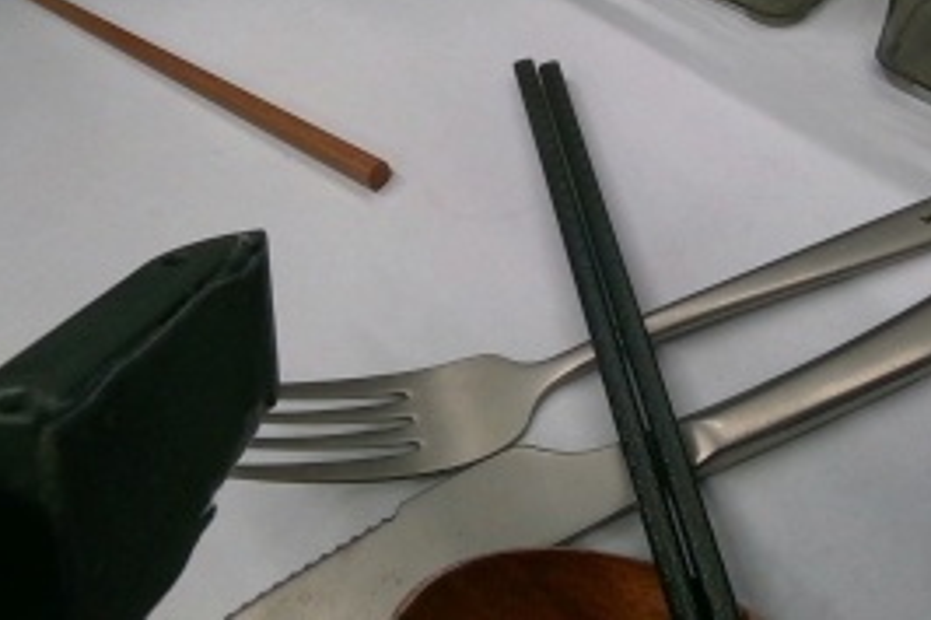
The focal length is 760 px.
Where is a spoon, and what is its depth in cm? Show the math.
Position in the image: (558, 583)
Opposite edges: (425, 583), (659, 583)
Apparent size = 659 - 425 = 234 px
Physical size: about 3.7 cm
Depth = focal length * physical size / apparent size = 760 * 3.7 / 234 = 12.0 cm
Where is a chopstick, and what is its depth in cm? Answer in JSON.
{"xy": [362, 166], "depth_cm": 19.9}
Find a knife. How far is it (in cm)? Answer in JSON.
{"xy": [530, 495], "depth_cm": 14.0}
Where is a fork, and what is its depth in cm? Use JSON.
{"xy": [414, 422], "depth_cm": 15.3}
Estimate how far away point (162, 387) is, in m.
0.06
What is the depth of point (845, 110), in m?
0.20
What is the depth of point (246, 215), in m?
0.20
